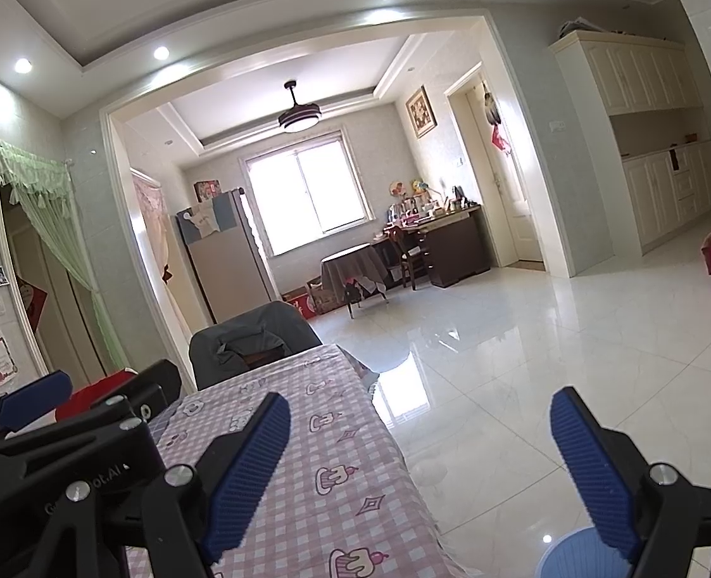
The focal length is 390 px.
**Question:** Tell me the distance from the camera to the point at (x=483, y=213). In m, please.
**Answer:** Roughly 4.10 m

**Question:** How far off is the point at (x=537, y=433) from whoever took this picture? In m, please.
**Answer:** Roughly 1.33 m

**Question:** Which has more distance from the camera: the point at (x=561, y=229) or the point at (x=603, y=291)?
**Answer:** The point at (x=561, y=229)

**Question:** How far back from the lens is the point at (x=532, y=42)? In m, please.
**Answer:** Roughly 2.67 m

